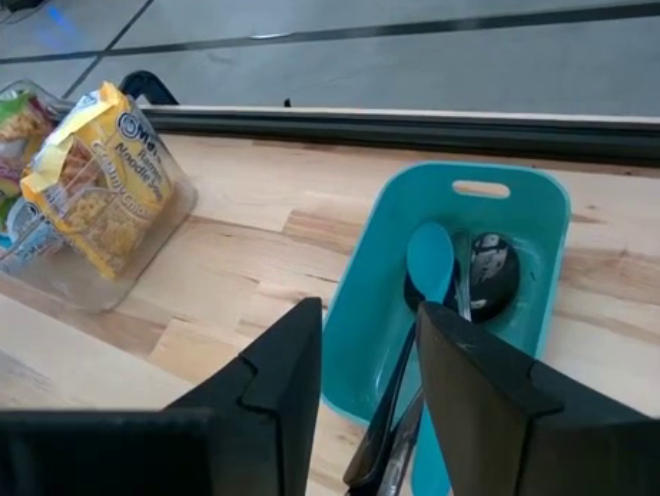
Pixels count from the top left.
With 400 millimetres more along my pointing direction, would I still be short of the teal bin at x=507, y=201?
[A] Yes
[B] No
[B]
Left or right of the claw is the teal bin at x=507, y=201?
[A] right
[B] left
[A]
